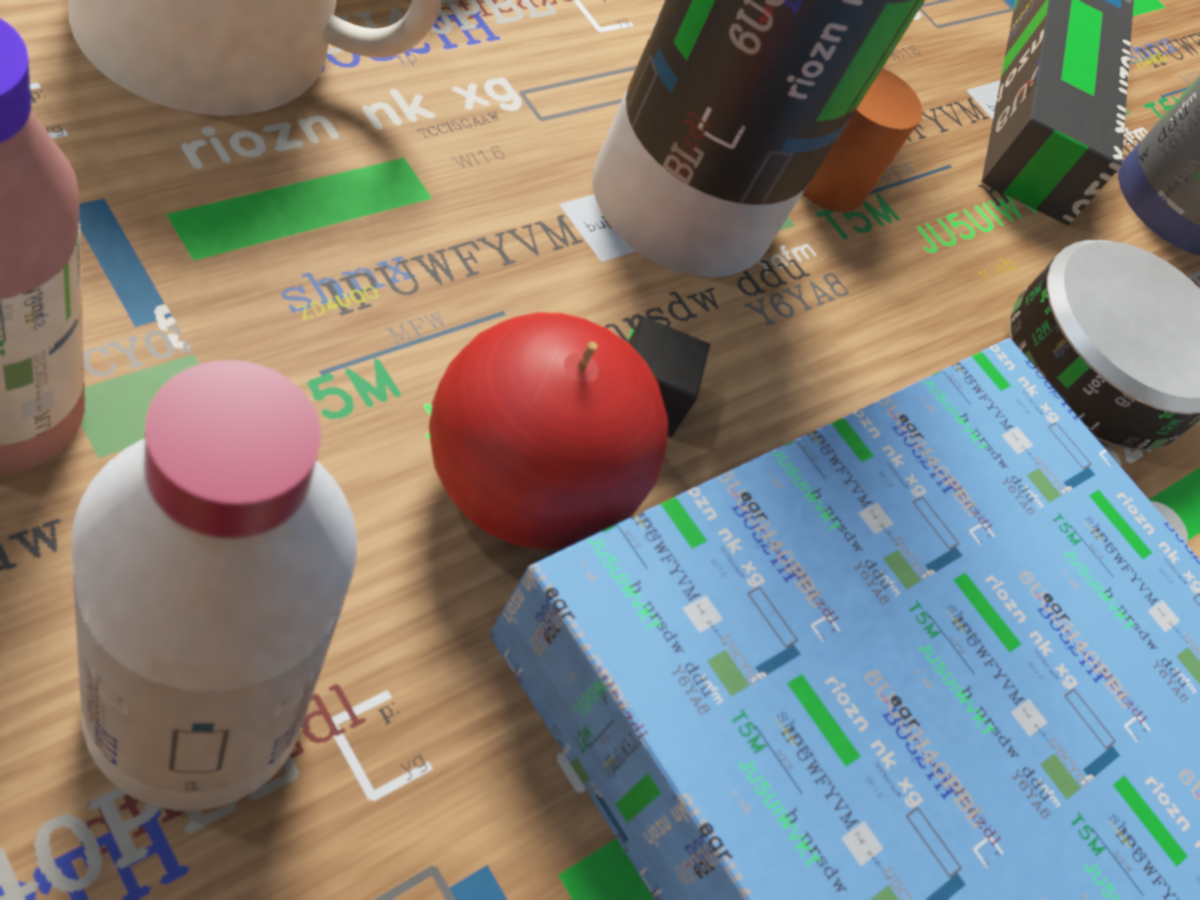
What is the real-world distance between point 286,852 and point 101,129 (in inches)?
9.86

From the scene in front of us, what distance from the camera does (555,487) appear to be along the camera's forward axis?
1.105 feet

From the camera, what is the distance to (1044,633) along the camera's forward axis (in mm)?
369

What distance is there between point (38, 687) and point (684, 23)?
0.275 metres

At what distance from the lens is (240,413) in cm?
22.1

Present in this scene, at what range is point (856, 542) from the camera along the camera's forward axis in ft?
1.199

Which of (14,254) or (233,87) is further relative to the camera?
(233,87)

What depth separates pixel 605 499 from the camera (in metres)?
0.344

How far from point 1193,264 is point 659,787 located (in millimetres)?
410

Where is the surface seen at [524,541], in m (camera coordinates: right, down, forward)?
(-0.022, 0.026, 0.355)

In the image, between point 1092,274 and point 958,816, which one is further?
point 1092,274

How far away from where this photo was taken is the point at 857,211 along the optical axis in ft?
1.706

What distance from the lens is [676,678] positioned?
0.322 m

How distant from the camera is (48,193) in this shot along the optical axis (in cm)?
27.7

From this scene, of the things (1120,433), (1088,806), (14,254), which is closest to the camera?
(14,254)

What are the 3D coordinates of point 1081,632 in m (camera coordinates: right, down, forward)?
(0.145, 0.055, 0.374)

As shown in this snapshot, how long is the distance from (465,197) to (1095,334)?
9.53 inches

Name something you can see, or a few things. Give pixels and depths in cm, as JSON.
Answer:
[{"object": "cylinder", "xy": [866, 145], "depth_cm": 48.5}]
